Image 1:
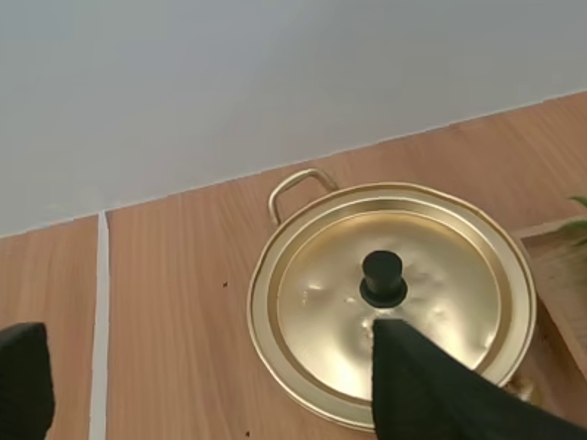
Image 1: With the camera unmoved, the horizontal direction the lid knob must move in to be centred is left.
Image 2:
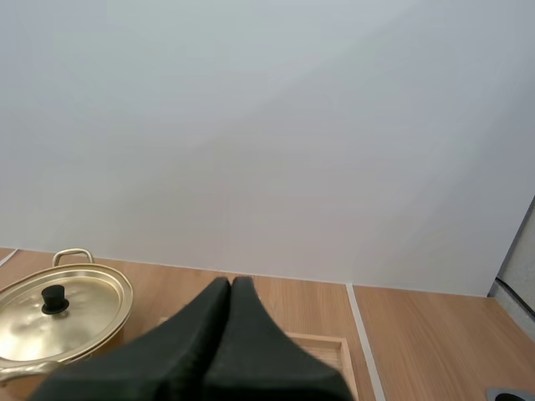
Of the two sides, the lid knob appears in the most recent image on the left.
